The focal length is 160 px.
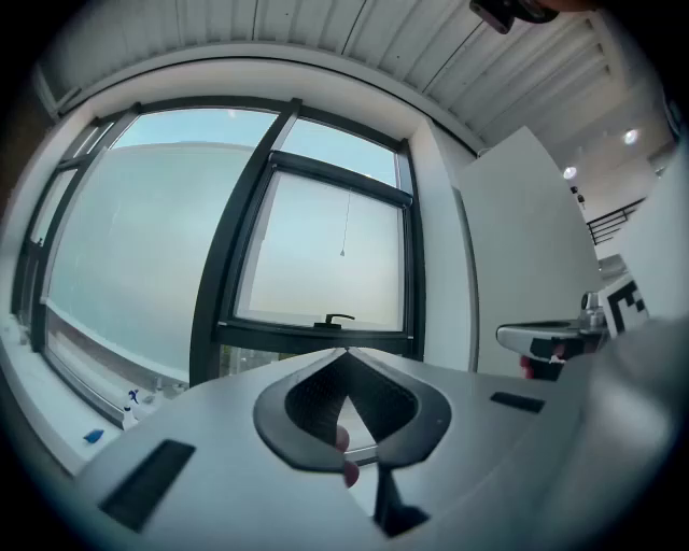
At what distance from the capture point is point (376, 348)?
68.3cm

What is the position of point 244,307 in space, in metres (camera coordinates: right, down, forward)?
(-0.408, 0.138, 0.600)

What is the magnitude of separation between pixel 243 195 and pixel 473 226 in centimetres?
96.4

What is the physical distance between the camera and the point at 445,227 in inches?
28.49

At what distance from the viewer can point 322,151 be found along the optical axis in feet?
2.98

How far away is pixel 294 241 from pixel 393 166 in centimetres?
101.4

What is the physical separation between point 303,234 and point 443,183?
0.80 metres

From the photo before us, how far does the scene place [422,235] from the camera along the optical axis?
87.7 cm

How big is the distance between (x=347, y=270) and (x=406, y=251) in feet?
1.17

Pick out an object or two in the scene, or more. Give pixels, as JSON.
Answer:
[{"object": "cord", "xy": [346, 231]}]

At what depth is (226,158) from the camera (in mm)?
646

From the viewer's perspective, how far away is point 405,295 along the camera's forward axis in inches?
32.28

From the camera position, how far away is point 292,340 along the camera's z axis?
1.898 feet

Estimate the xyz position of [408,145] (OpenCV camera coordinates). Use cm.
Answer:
(53.0, -106.0, 108.9)

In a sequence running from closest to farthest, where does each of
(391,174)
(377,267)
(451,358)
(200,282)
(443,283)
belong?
1. (200,282)
2. (451,358)
3. (443,283)
4. (377,267)
5. (391,174)

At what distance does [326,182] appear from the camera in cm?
79.1

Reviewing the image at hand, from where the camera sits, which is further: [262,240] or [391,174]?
[391,174]

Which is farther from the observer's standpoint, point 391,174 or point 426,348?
point 391,174
